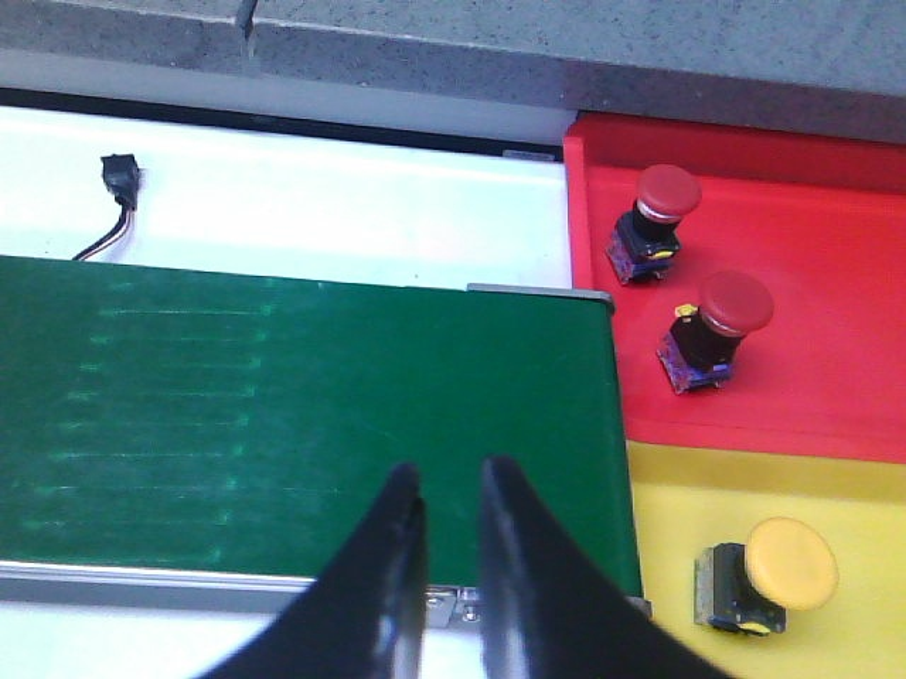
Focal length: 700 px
Seen from the wrist camera, the yellow button at pixel column 790, row 565 is offset from the fingertips by 0.138 metres to the right.
Seen from the wrist camera, the yellow tray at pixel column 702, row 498 is offset from the fingertips by 0.134 metres to the right.
Seen from the wrist camera, the red button at pixel column 738, row 303 is offset from the fingertips by 0.146 metres to the right.
The forward distance from the fingertips along the tool axis to the yellow button at pixel column 790, row 565 is 0.142 metres.
The along-axis distance from the fingertips to the yellow tray works out to 0.229 metres.
Ignoring sideways offset, the red button at pixel column 738, row 303 is ahead of the fingertips along the gripper's pointing direction by 0.248 metres.
For pointing at the yellow button at pixel column 790, row 565, the required shift in the wrist image is down.
